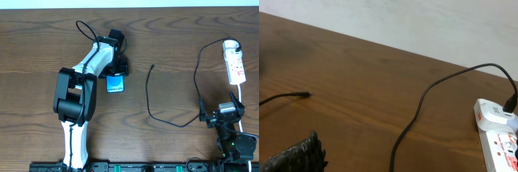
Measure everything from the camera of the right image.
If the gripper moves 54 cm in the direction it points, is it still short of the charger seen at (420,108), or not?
No

